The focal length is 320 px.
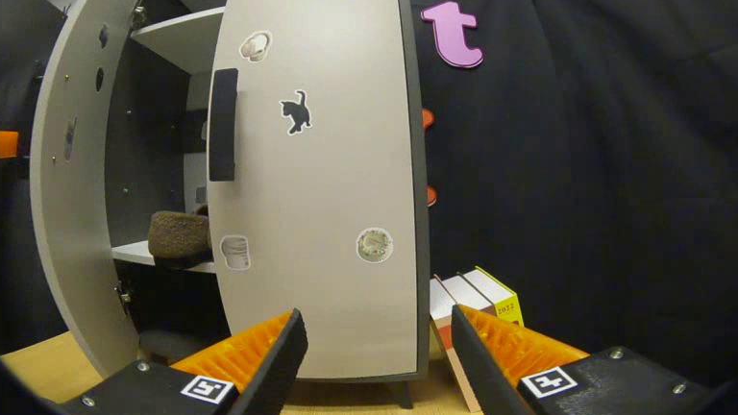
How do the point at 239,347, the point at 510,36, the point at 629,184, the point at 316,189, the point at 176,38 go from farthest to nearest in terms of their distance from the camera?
the point at 510,36 → the point at 629,184 → the point at 176,38 → the point at 316,189 → the point at 239,347

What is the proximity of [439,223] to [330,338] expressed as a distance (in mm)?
582

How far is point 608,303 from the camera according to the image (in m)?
0.695

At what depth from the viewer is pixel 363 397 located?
1.545ft

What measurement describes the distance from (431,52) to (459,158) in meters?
0.392

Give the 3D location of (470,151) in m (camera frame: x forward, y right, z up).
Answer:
(0.853, 0.300, 0.182)

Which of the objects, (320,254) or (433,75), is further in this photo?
(433,75)

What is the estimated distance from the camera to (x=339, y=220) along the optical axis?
358mm

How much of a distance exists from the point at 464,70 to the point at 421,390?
0.963 metres

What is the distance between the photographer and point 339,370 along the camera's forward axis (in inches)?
15.19

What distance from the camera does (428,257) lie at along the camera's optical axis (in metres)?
0.371

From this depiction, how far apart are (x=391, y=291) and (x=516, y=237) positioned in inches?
26.09

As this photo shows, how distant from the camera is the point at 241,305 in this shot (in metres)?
0.365

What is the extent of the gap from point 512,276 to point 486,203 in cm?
29.1

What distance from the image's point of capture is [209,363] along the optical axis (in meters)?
0.095

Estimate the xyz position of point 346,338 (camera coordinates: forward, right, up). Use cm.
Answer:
(37.8, -3.0, -20.2)

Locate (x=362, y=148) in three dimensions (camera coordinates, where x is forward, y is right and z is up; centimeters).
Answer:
(35.0, -0.7, 7.8)

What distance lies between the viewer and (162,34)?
398 millimetres

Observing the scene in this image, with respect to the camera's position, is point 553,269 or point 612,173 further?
point 553,269

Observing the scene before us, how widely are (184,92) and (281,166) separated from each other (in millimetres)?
534

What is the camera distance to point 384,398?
18.41 inches

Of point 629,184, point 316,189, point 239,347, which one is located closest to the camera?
point 239,347

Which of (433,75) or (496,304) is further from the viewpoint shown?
(433,75)
